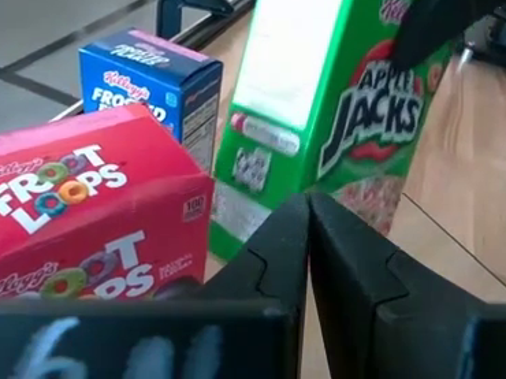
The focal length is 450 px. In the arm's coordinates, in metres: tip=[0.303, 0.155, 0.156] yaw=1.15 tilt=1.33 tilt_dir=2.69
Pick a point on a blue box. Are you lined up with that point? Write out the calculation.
Blue box: pixel (149, 78)
Spot straight below the gripper: below the image
Gap right in the image ~ -0.073 m
Gap up in the image ~ 0.136 m
Image right, in the arm's axes = (cos(yaw), sin(yaw)) = (cos(1.15), sin(1.15)) = (0.408, 0.913)
Image up, in the arm's axes = (-sin(yaw), cos(yaw)) = (-0.913, 0.408)
Move = gap right * image right + gap up * image up = -0.073 * (0.408, 0.913) + 0.136 * (-0.913, 0.408) = (-0.154, -0.011) m
Target = tip + move = (0.303, 0.155) + (-0.154, -0.011) = (0.149, 0.144) m
Distance to move = sqrt((-0.154)**2 + (-0.011)**2) = 0.154 m
Lined up (within 0.02 m)? 0.154 >= 0.02, so no
